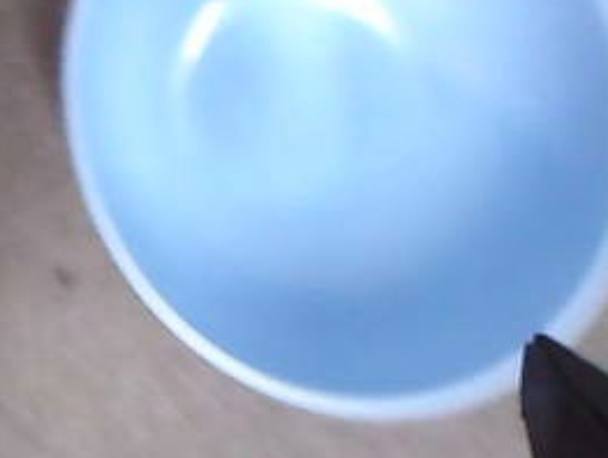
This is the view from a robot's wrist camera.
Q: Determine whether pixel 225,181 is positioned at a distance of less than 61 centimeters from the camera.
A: Yes
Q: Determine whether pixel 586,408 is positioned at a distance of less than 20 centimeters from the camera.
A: Yes
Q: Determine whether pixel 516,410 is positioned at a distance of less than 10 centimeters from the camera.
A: No
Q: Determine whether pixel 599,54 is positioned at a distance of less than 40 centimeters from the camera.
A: Yes
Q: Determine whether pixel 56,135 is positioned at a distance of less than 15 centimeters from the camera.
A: No
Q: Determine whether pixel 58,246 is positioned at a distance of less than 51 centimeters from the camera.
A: Yes
